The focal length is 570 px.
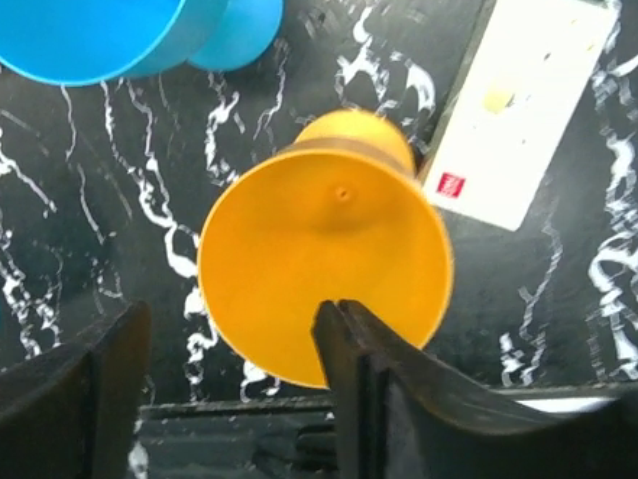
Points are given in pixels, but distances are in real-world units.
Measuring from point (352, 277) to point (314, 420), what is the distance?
173mm

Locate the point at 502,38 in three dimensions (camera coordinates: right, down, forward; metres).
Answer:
(0.086, -0.095, 0.277)

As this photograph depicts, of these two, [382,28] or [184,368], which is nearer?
[382,28]

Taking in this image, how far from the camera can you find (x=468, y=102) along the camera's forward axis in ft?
0.94

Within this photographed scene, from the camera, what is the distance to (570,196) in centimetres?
33.3

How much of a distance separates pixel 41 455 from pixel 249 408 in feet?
1.15

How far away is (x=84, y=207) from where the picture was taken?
368 millimetres

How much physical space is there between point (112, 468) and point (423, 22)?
0.925 feet

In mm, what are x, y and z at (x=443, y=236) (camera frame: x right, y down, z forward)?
(37, -1, 176)

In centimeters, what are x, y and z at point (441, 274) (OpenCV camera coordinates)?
(3.9, 1.1, 18.6)

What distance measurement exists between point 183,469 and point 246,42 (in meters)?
0.31

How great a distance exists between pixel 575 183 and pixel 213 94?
0.698 ft

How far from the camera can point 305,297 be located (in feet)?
0.81

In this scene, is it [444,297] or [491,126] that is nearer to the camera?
[444,297]

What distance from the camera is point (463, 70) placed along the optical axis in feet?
0.99

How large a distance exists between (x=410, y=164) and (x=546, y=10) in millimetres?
101

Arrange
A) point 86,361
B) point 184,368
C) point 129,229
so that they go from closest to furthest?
point 86,361 → point 129,229 → point 184,368

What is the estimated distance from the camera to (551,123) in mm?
287

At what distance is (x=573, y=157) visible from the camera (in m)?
0.33

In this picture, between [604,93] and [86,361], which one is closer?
[86,361]

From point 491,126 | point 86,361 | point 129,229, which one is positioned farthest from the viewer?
point 129,229

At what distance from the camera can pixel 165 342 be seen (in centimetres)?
39.2

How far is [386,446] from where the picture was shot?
0.08 metres
